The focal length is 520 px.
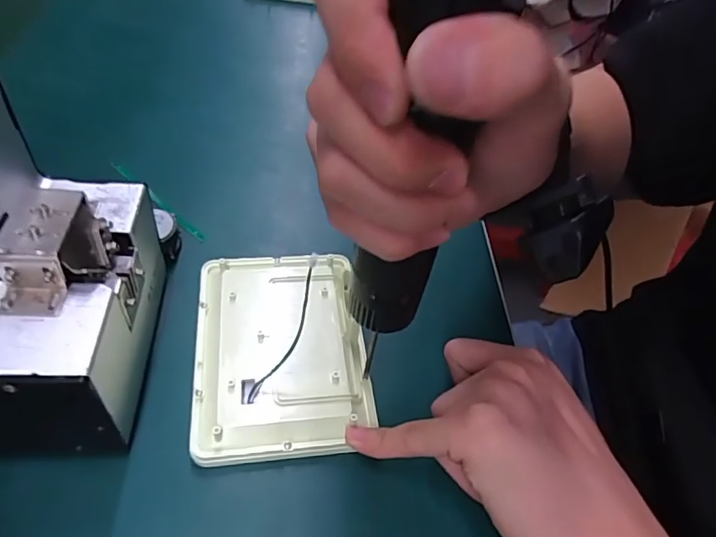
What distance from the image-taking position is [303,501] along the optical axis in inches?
10.41

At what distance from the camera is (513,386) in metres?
0.242

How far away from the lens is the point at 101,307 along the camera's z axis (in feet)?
0.770

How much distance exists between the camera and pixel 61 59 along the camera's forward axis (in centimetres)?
47.1

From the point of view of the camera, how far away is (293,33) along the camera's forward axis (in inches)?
23.23

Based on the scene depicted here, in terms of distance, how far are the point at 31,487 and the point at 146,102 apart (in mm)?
332

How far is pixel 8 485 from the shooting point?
9.89 inches

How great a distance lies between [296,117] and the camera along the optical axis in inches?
19.14

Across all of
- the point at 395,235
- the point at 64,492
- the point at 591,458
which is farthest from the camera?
the point at 64,492

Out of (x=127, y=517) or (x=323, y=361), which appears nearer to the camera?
(x=127, y=517)

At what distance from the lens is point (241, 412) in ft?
0.905

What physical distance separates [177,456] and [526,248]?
209 mm

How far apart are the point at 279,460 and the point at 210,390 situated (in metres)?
0.053

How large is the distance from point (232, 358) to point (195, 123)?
252 mm

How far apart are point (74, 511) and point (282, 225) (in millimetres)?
225

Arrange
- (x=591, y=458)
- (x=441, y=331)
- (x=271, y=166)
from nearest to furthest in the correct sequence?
(x=591, y=458)
(x=441, y=331)
(x=271, y=166)

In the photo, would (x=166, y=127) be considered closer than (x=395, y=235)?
No

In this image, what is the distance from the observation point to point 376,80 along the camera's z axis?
0.461 ft

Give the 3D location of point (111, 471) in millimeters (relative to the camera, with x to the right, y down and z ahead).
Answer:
(-125, 103, 262)

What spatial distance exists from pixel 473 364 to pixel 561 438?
6.9 cm

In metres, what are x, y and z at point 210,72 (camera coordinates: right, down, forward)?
(-0.140, -0.186, 0.492)

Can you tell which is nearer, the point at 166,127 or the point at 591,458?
the point at 591,458

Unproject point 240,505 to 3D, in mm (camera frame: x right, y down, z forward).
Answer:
(-59, 118, 258)
